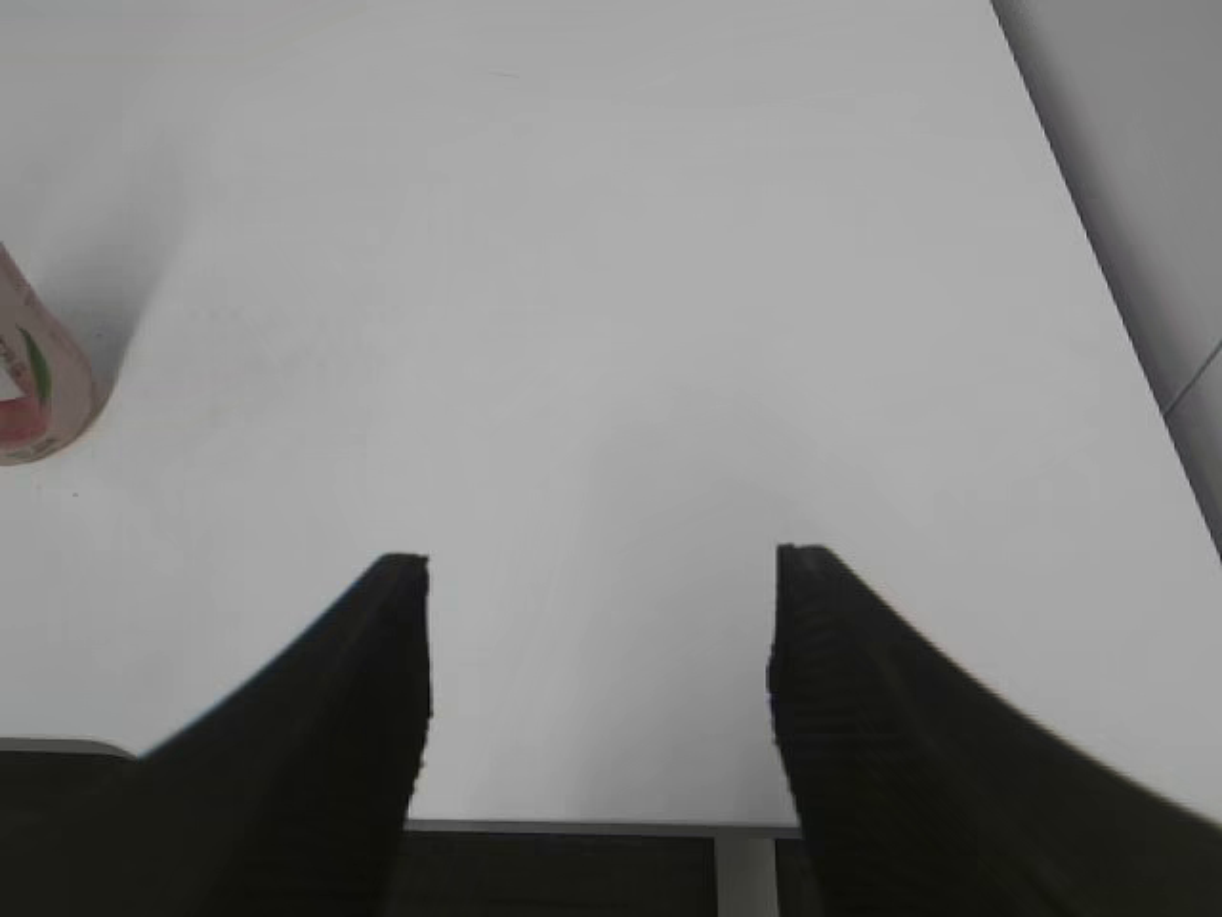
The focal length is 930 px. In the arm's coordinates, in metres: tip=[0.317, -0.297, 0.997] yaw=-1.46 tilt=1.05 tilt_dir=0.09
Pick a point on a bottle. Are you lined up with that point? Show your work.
Bottle: pixel (48, 390)
Spot straight below the gripper: (564, 911)
Gap right in the image ~ -0.216 m
Gap up in the image ~ 0.191 m
Image right, in the arm's axes = (cos(yaw), sin(yaw)) = (cos(-1.46), sin(-1.46)) = (0.111, -0.994)
Image up, in the arm's axes = (-sin(yaw), cos(yaw)) = (0.994, 0.111)
Move = gap right * image right + gap up * image up = -0.216 * (0.111, -0.994) + 0.191 * (0.994, 0.111) = (0.166, 0.236) m
Target = tip + move = (0.317, -0.297) + (0.166, 0.236) = (0.483, -0.061) m
Distance to move = sqrt(0.166**2 + 0.236**2) = 0.289 m
Lined up (within 0.02 m)? 0.289 >= 0.02, so no
